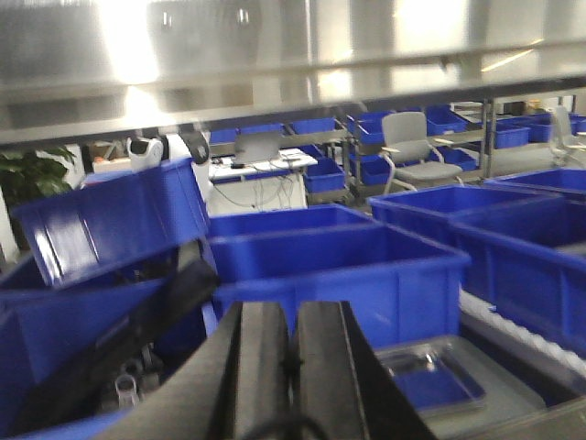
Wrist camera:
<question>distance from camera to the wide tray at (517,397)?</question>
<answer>It's 69.2 centimeters away.</answer>
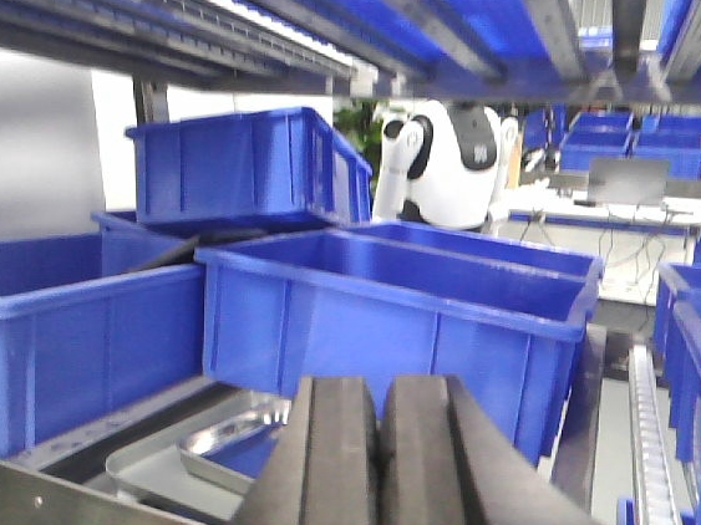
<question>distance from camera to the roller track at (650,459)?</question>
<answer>It's 72.1 centimeters away.</answer>
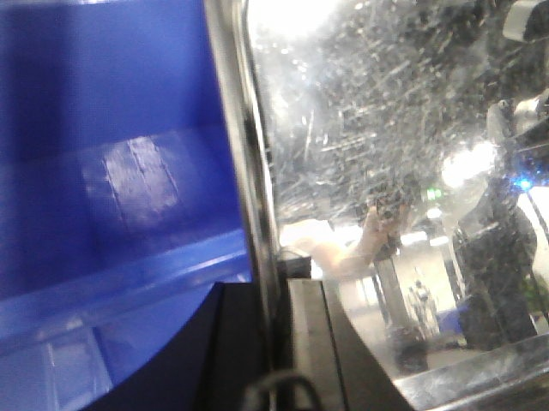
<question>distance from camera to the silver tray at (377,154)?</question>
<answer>It's 14.9 centimeters away.</answer>
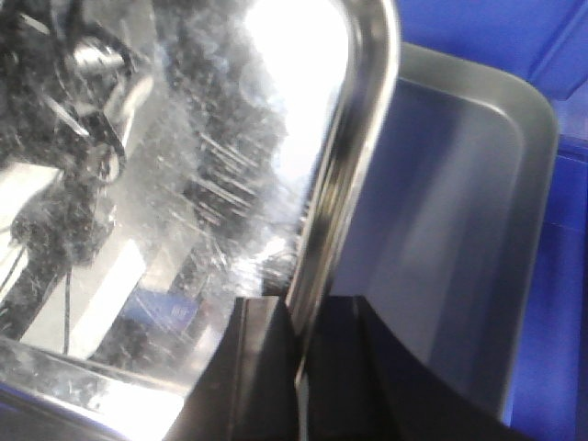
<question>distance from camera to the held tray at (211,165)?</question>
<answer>It's 13.2 centimeters away.</answer>
